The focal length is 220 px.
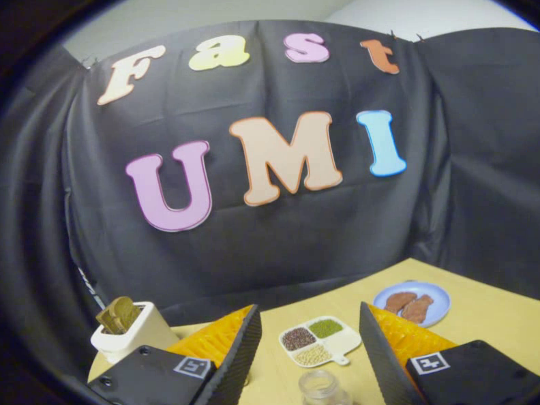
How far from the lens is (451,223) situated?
76.1 centimetres

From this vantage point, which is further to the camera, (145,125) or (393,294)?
(145,125)

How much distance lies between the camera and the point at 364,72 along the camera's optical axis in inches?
27.20

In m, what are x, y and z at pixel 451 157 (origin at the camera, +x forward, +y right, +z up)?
(0.729, 0.777, 0.254)

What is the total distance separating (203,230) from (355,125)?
25.55 inches

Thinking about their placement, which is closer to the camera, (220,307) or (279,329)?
(279,329)

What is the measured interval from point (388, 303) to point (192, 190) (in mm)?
668

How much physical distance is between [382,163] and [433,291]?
531 mm

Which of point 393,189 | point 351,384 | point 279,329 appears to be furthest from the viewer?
point 393,189

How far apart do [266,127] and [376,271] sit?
71.6 centimetres

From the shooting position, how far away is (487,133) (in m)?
0.523

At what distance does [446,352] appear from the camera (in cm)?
4.8

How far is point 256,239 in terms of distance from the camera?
2.303 ft

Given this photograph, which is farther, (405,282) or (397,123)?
(397,123)

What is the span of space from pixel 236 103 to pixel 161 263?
64.3cm

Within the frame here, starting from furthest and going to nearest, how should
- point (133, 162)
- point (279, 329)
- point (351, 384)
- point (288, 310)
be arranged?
point (133, 162) → point (288, 310) → point (279, 329) → point (351, 384)

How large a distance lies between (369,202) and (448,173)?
441 millimetres

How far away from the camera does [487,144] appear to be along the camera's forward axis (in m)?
0.541

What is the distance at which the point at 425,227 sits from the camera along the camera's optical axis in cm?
76.1

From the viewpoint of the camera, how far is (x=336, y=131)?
2.297 ft

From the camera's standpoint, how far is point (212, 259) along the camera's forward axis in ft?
2.271

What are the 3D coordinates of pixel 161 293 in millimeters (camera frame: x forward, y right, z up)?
(679, -410, -354)

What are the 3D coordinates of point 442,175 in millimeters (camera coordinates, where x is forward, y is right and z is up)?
(743, 720, 153)
